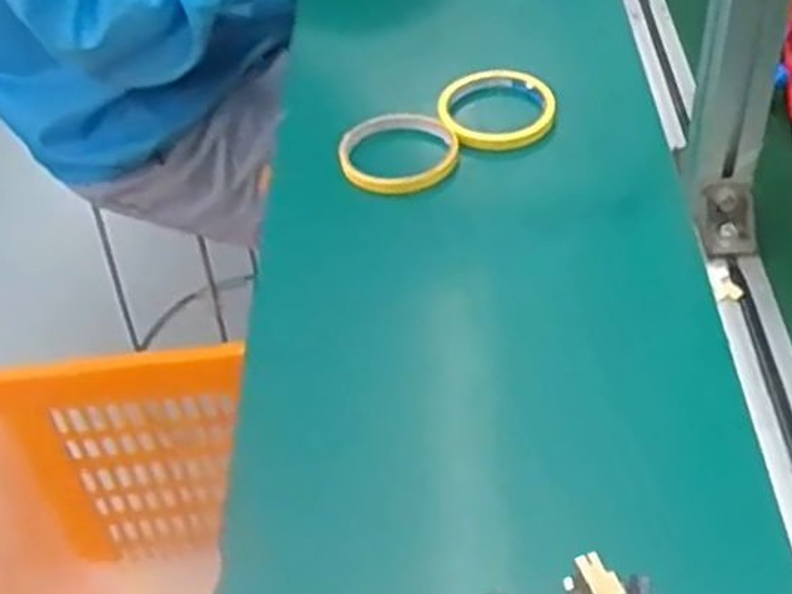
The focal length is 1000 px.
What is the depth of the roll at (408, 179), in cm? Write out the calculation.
Edge pixels: (337, 154), (459, 154)
Physical size: about 9.4 cm
Apparent size = 459 - 337 = 122 px
Depth = focal length * physical size / apparent size = 1000 * 9.4 / 122 = 77.0 cm
